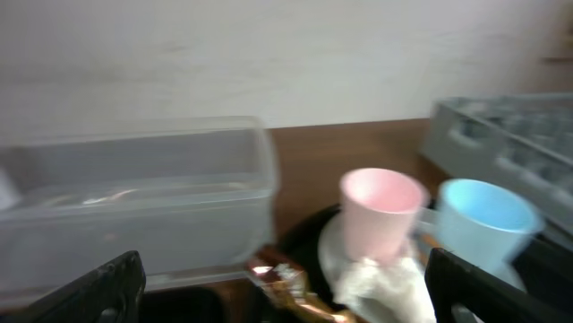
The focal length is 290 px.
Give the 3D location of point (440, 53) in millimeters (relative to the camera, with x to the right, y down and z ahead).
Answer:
(348, -246, 652)

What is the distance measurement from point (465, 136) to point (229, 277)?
41.8 cm

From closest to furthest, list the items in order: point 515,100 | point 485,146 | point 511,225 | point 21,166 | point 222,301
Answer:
point 222,301, point 511,225, point 21,166, point 485,146, point 515,100

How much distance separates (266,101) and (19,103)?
0.440m

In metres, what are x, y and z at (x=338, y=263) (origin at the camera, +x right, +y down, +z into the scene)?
(0.054, 0.105, 0.301)

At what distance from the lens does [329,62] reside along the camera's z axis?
0.602 metres

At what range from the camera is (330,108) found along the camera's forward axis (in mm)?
651

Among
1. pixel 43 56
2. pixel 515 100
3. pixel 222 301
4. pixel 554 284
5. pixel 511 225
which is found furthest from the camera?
pixel 515 100

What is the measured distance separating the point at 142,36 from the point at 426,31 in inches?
22.32

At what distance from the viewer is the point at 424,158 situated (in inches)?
21.11

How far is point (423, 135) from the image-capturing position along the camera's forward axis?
630 mm

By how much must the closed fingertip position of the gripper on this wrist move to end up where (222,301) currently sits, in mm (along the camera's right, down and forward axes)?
(-52, 81, 144)

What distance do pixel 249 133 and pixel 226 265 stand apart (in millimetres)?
181

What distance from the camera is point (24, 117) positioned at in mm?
517

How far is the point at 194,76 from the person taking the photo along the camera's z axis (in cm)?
55.4

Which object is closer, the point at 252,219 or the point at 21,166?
the point at 252,219

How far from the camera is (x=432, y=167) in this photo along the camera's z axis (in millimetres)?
510

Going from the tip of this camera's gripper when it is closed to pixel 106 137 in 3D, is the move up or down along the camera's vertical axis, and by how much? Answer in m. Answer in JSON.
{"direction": "up", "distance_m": 0.067}

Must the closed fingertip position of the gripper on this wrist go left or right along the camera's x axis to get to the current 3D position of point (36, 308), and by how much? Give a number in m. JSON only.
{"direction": "left", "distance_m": 0.052}

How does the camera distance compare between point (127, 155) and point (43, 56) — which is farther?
point (43, 56)

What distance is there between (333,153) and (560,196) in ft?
1.044

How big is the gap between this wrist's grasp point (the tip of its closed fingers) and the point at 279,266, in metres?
0.173

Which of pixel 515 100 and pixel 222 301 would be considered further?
pixel 515 100

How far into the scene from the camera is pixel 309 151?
551mm

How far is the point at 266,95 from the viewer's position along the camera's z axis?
0.604 meters

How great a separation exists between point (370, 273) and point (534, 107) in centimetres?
54.0

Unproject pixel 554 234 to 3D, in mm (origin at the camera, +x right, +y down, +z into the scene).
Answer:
(313, 84, 337)
